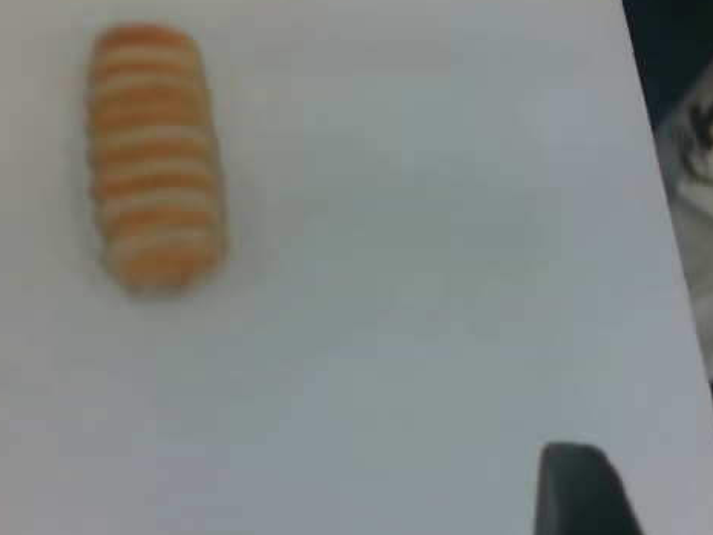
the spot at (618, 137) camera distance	0.55 m
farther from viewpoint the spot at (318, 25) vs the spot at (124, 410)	the spot at (318, 25)
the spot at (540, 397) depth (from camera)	0.48 m
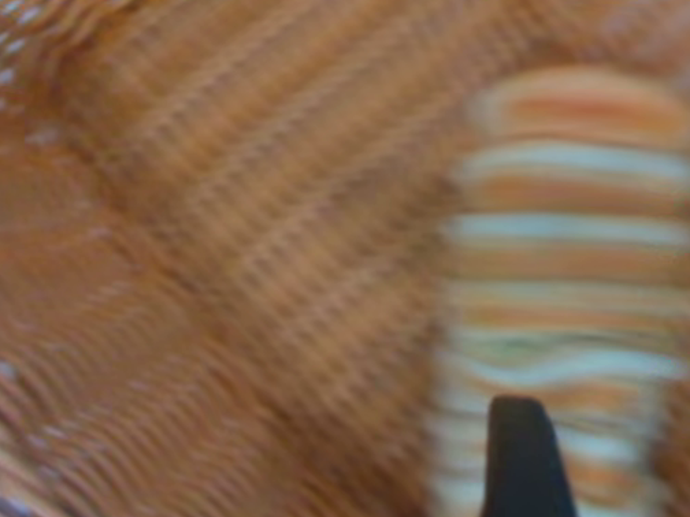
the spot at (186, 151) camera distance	0.24 m
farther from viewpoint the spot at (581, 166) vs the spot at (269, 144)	the spot at (269, 144)
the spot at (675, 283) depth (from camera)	0.19 m
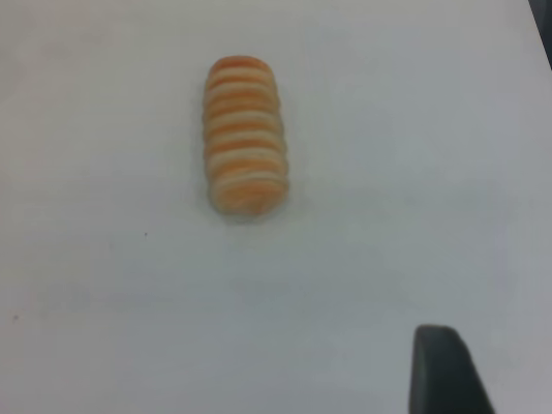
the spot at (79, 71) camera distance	0.56 m
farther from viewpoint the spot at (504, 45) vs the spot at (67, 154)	the spot at (504, 45)
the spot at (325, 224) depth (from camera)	0.49 m
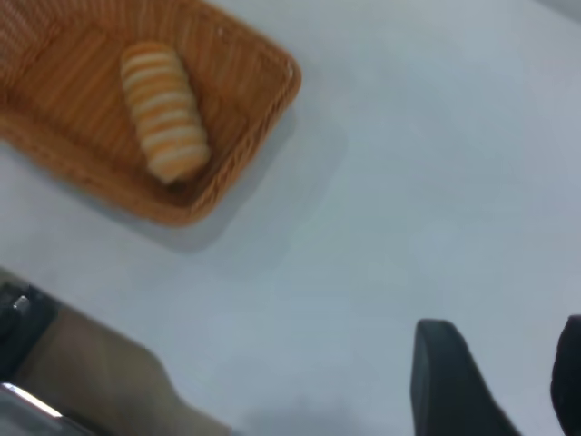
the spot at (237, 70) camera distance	0.54 m
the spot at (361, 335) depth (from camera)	0.53 m
